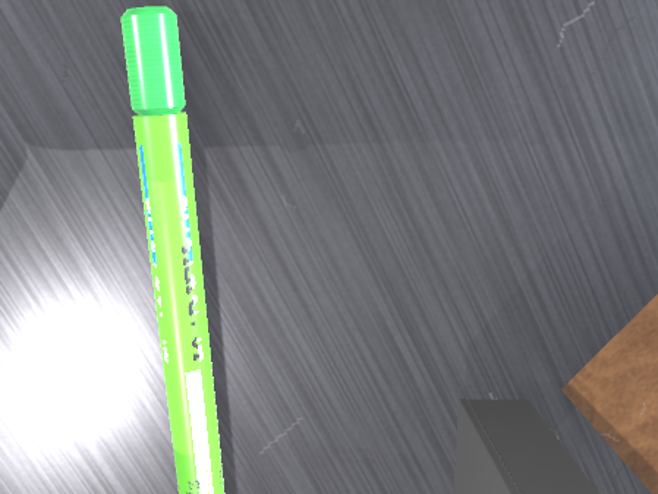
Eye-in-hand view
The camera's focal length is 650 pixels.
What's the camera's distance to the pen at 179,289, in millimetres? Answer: 98 millimetres
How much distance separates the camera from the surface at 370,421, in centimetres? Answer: 11.6 centimetres
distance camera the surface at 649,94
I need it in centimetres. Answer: 10.4 centimetres
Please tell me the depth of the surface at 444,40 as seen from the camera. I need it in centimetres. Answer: 9.9 centimetres
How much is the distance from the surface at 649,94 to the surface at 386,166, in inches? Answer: 1.6 inches
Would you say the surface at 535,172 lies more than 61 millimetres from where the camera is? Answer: yes
